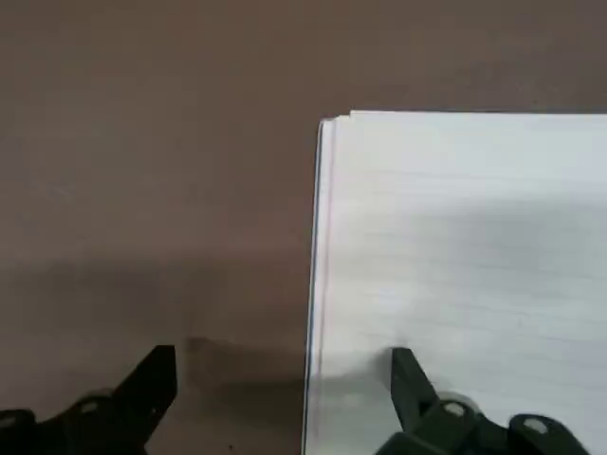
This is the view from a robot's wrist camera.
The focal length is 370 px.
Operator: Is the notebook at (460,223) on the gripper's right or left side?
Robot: right
